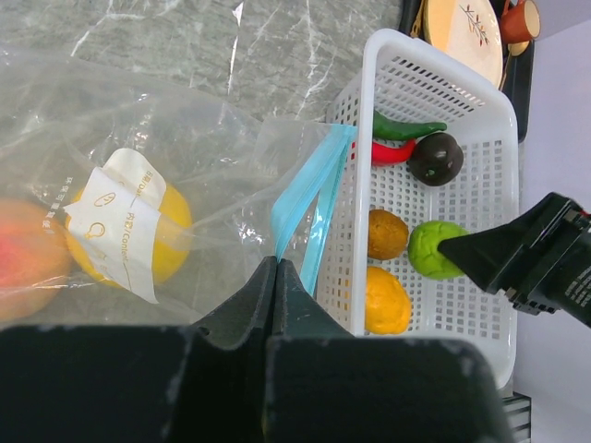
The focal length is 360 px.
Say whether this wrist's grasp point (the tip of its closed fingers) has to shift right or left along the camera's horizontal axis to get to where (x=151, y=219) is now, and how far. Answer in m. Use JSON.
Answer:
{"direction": "left", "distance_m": 0.094}

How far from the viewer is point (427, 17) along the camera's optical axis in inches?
20.08

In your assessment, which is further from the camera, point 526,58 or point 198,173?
point 526,58

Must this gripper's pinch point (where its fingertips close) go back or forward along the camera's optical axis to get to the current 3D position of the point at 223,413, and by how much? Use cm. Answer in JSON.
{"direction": "back", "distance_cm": 9.6}

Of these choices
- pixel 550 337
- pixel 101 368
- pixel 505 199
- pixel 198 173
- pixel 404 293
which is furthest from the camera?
pixel 550 337

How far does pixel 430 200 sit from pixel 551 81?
0.452 m

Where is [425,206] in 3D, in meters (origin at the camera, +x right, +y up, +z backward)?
(0.181, 0.024, -0.498)

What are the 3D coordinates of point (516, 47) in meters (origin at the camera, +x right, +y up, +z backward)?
(0.402, 0.319, -0.646)

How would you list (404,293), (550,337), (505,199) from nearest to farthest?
(404,293)
(505,199)
(550,337)

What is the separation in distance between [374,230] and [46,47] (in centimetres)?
32.6

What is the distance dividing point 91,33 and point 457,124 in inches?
16.49

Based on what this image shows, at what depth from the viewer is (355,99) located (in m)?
0.337

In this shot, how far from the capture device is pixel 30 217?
25.4 cm

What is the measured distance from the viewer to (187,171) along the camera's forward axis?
1.058 feet

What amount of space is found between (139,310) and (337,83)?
323 mm

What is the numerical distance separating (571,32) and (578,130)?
202 mm

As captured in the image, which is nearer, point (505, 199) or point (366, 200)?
point (366, 200)

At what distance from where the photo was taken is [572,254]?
0.283m

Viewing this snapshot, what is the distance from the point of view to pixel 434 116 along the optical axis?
1.494 feet

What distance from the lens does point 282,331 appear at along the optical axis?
7.6 cm

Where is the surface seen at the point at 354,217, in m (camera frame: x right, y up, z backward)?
(0.050, 0.005, -0.300)

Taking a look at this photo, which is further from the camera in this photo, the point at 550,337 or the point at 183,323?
the point at 550,337

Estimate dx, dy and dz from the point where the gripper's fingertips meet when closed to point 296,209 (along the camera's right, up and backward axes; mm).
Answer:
(7, 24, -6)

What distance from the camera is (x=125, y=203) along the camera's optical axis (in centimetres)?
24.9

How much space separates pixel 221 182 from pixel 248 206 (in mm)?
35

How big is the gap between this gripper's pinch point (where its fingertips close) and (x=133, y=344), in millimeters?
117

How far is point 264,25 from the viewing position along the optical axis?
37.2 centimetres
